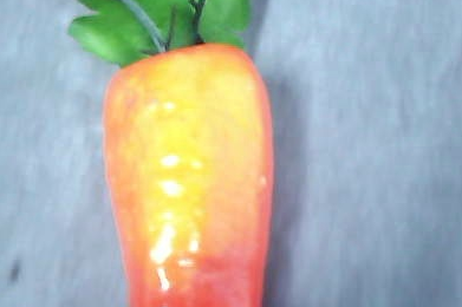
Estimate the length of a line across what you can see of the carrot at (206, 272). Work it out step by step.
Actual size: about 2.9 cm
Edge pixels: (128, 275), (263, 271)
Size in pixels = sqrt((263 - 128)^2 + (275 - 271)^2) = 135 px
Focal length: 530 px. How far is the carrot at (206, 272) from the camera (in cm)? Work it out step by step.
Depth = focal length * actual size / size in pixels = 530 * 2.9 / 135 = 11.4 cm
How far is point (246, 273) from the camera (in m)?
0.112
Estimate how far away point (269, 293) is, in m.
0.139
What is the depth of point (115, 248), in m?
0.145
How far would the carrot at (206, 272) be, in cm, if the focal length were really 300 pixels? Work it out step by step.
Depth = focal length * actual size / size in pixels = 300 * 2.9 / 135 = 6.4 cm
